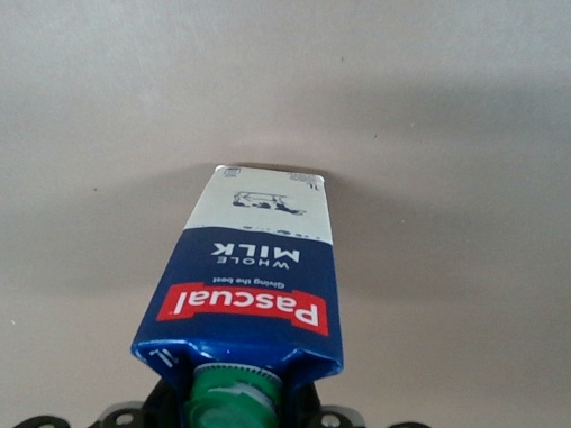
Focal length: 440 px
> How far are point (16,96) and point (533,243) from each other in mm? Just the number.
408
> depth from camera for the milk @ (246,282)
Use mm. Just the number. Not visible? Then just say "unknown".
159
